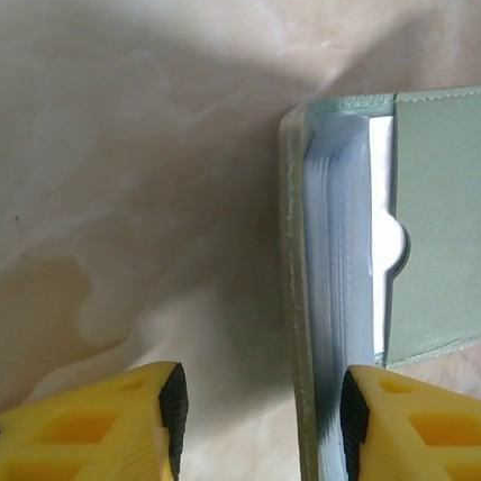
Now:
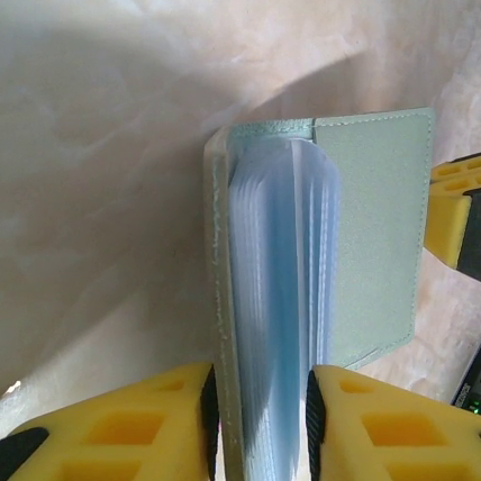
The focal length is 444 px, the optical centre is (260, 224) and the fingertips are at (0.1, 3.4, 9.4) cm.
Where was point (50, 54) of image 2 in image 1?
[170, 24]
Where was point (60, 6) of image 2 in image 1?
out of view
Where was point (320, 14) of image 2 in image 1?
[401, 6]
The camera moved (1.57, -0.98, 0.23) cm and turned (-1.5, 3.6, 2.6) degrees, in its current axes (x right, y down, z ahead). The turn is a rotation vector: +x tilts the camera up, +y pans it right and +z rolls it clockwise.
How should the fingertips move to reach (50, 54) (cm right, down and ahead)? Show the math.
Match in image 1: (170, 24)
Lens distortion: small
With the camera's turn undone = (170, 24) rotated by (1.5, -3.6, -2.6) degrees = (130, 12)
Disparity in x = 130 - 50 = 80 px
Pixels from centre = 130 - 260 = -130 px
Depth = (focal length * move right - pixels from centre * move ahead) / disparity = (444 * 1.57 - (-130) * 0.23) / 80 = (697.08 - (-29.9)) / 80 = 726.98 / 80 = 9.1 cm
Right of the camera = (x - centre x) * depth / focal length = (50 - 260) * 9.1 / 444 = -4.3 cm
Down from the camera = (y - centre y) * depth / focal length = (54 - 224) * 9.1 / 444 = -3.5 cm
Offset = (right, down, depth) - fingertips = (-4.3, -3.5, 9.1) - (0.1, 3.4, 9.4) = (-4.4, -6.9, -0.3) cm
Between the fingers? no
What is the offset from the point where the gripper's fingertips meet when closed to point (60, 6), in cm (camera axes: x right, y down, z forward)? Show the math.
Match in image 1: out of view, so can't triangulate
Depth: about 8.9 cm
Right of the camera = (x - centre x) * depth / focal length = (60 - 260) * 8.9 / 444 = -4.0 cm
Down from the camera = (y - centre y) * depth / focal length = (6 - 224) * 8.9 / 444 = -4.4 cm
Offset = (right, down, depth) - fingertips = (-4.0, -4.4, 8.9) - (0.1, 3.4, 9.4) = (-4.1, -7.8, -0.5) cm
Between the fingers? no
